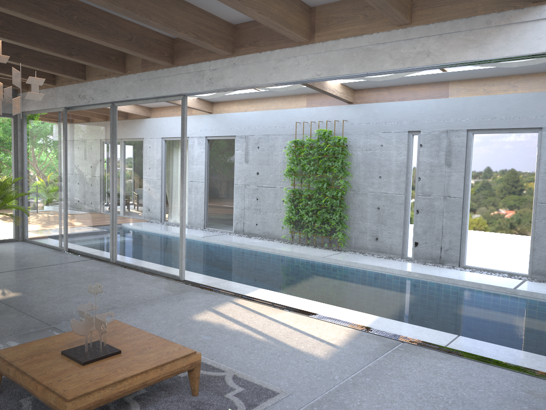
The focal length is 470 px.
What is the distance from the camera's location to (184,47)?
6.58 meters

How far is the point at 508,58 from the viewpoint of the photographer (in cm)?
410

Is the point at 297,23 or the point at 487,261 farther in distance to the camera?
the point at 487,261

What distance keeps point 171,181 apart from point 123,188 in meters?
1.24

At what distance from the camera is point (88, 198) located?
864 centimetres

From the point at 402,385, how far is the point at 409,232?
224 inches

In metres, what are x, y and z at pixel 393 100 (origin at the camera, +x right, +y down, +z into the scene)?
(2.38, -2.06, 9.33)

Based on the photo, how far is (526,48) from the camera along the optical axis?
3959mm

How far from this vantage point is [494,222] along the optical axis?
27.0ft

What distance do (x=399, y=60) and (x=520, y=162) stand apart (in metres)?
4.44

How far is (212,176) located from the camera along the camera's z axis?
1259cm

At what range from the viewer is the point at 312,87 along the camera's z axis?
8.77 metres

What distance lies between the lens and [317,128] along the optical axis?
10351 mm

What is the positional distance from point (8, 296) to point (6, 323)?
3.73 feet

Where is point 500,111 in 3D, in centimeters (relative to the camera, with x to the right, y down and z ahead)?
(386, -159, 803)

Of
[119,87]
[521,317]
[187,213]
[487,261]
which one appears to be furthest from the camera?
[187,213]

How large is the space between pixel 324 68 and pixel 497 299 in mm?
4207

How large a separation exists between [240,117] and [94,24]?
20.2ft

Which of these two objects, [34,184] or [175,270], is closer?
[175,270]

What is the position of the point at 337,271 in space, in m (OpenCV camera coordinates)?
(1.14, 1.17, 8.32)

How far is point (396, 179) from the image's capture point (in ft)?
30.4

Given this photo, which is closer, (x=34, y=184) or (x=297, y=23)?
(x=297, y=23)

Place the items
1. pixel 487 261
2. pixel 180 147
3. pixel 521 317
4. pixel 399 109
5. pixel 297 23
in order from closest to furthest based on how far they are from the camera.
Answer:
pixel 297 23, pixel 521 317, pixel 180 147, pixel 487 261, pixel 399 109
